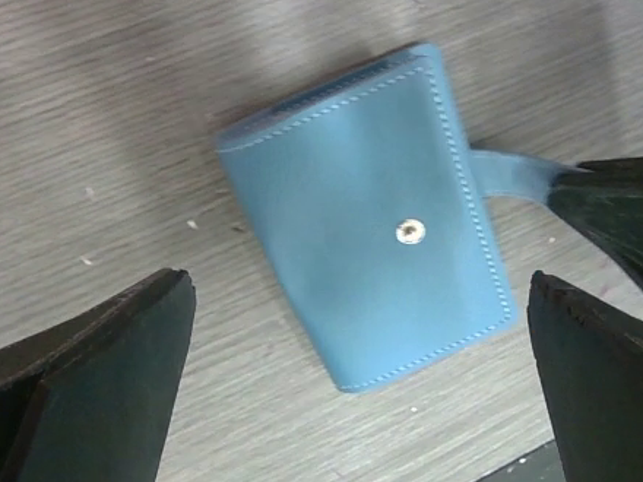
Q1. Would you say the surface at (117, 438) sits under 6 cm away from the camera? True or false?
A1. false

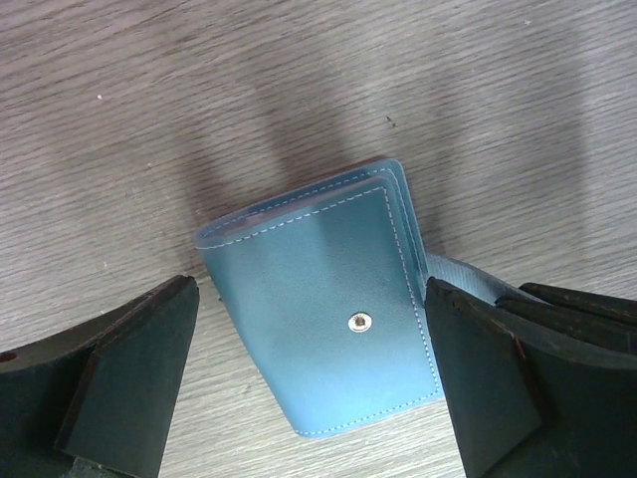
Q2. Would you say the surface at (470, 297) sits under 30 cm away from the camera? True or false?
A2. true

